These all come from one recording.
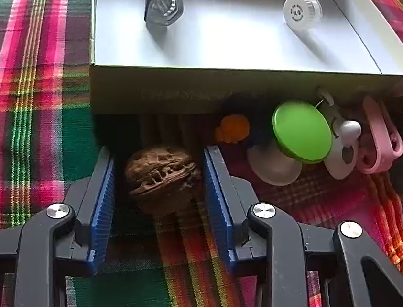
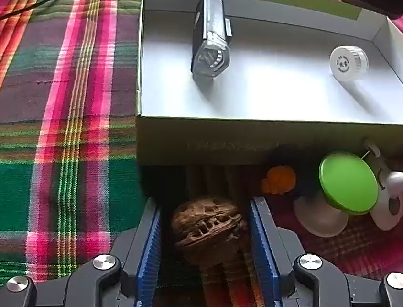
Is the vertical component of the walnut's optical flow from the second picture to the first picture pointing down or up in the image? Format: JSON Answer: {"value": "up"}
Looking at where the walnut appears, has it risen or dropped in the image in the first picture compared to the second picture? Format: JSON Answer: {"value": "risen"}
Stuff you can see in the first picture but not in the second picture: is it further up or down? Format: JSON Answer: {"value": "down"}
